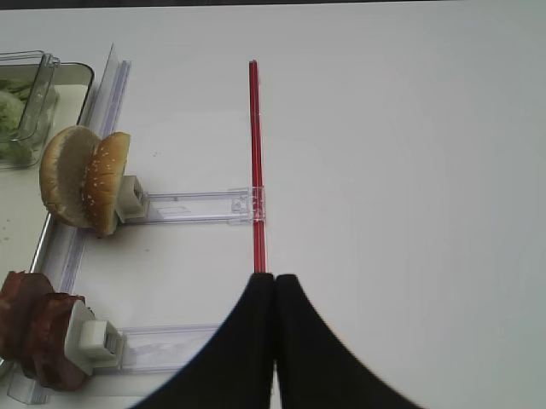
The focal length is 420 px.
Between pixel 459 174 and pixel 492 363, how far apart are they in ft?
0.620

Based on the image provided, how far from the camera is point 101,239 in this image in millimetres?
386

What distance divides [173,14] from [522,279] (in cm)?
54.9

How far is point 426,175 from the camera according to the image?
0.435 m

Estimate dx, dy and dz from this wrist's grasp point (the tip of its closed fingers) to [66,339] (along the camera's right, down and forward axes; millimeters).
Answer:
(-136, 64, 155)

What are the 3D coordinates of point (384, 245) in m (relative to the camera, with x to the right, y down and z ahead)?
(0.101, 0.050, 0.386)

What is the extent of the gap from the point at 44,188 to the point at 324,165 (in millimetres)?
260

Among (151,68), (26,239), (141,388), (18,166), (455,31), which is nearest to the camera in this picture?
(141,388)

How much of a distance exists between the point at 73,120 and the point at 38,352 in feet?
0.945

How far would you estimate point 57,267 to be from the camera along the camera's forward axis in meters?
0.368

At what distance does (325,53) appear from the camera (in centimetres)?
55.7

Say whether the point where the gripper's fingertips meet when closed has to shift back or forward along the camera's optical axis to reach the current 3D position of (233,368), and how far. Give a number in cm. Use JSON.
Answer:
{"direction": "back", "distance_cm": 4.7}

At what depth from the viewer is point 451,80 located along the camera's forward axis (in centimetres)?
52.5

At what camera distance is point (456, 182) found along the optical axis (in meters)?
0.430

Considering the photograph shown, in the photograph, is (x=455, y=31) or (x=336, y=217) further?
(x=455, y=31)

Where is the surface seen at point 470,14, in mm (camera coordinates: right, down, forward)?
(285, -259, 614)

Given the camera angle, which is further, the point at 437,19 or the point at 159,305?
the point at 437,19

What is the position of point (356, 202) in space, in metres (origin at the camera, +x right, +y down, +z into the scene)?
(0.080, 0.011, 0.414)

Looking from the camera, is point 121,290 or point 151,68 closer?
point 121,290

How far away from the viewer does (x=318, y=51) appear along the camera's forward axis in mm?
559

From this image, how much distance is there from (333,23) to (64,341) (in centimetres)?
51.9

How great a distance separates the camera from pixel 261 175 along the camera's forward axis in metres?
0.433

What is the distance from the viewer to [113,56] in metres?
0.545

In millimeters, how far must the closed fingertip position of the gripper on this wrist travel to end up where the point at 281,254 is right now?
261

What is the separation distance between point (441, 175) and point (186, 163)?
26.8 centimetres

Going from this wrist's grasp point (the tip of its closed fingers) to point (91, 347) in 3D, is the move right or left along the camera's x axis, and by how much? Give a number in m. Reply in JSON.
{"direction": "left", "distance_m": 0.126}

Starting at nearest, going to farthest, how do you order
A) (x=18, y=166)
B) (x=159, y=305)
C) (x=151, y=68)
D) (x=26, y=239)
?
(x=159, y=305) → (x=26, y=239) → (x=18, y=166) → (x=151, y=68)
